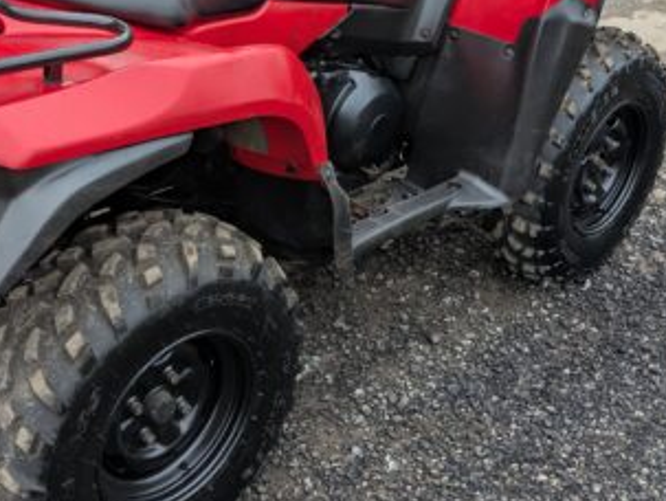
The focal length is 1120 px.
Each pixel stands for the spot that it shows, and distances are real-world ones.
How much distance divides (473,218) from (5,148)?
1.77 meters

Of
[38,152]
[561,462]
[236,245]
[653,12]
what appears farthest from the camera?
[653,12]

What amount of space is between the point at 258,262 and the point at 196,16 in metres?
0.53

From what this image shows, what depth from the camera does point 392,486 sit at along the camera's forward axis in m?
2.64

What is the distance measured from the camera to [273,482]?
264 cm

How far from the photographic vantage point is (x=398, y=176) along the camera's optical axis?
3159mm

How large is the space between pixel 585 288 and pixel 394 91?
0.90m

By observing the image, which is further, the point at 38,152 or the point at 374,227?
the point at 374,227

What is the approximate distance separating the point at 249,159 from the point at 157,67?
0.58 meters

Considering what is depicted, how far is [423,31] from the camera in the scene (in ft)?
9.33

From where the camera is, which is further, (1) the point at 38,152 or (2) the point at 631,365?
(2) the point at 631,365

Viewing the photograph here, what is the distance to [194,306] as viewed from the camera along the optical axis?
212cm

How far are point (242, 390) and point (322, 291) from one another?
35.1 inches

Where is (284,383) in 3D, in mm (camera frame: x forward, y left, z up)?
(2428, 105, -280)

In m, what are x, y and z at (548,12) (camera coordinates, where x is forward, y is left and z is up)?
(2.80, -0.54, 0.60)

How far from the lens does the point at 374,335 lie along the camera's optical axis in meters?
3.12

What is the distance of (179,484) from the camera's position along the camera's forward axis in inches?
94.2

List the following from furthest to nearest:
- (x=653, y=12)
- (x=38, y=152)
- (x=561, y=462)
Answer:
1. (x=653, y=12)
2. (x=561, y=462)
3. (x=38, y=152)

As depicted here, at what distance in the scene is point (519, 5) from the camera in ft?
9.20

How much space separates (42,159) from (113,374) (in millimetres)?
453

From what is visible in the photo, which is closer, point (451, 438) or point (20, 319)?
point (20, 319)

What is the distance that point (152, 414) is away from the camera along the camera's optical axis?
2.30 metres

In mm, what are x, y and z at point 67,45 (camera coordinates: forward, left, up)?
(1955, 475, 366)
